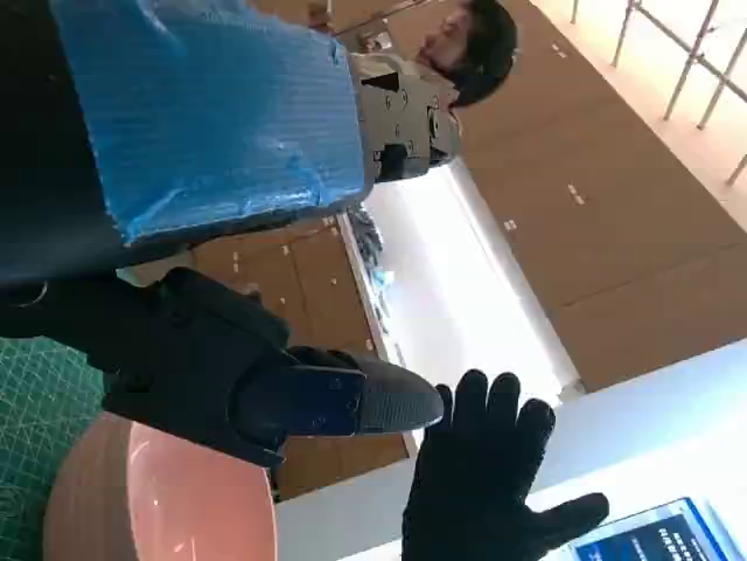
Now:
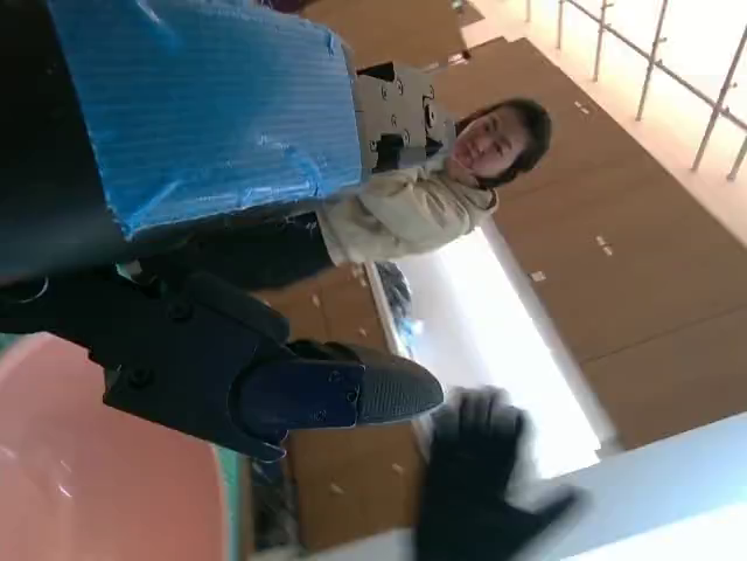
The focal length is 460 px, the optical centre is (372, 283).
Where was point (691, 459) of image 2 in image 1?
[651, 400]
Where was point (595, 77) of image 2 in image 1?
[573, 19]
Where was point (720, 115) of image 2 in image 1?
[695, 61]
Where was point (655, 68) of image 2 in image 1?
[634, 10]
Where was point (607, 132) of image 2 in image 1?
[583, 77]
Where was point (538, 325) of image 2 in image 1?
[509, 274]
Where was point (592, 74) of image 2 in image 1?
[570, 15]
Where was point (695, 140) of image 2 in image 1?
[668, 88]
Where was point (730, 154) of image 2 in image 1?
[702, 102]
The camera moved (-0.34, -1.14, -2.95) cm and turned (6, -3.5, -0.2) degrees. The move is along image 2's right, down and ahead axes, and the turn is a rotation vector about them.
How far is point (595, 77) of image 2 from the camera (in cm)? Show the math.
In image 1: (573, 19)
Lens distortion: small
Without the rotation = (573, 19) rotated by (-6, 3.5, 0.2) degrees = (597, 74)
Disparity in y = 74 - 77 = -3 px, too small to triangulate
Depth ≈ 324.1 cm
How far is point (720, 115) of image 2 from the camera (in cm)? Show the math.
In image 1: (695, 61)
Lens distortion: small
Without the rotation = (695, 61) rotated by (-6, 3.5, 0.2) degrees = (724, 110)
Disparity in y = 110 - 115 = -5 px, too small to triangulate
Depth ≈ 255.4 cm
